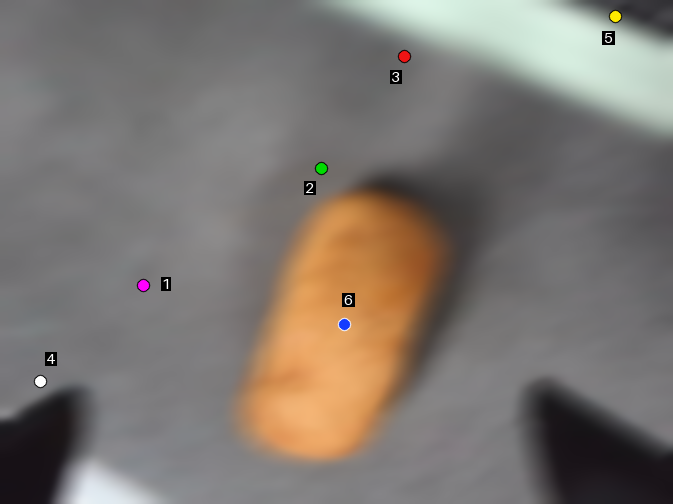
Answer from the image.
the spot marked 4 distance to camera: 270 millimeters.
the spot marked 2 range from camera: 245 millimeters.
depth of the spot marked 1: 260 millimeters.
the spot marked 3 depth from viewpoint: 238 millimeters.
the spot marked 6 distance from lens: 196 millimeters.
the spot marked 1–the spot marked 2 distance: 87 millimeters.
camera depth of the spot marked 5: 173 millimeters.
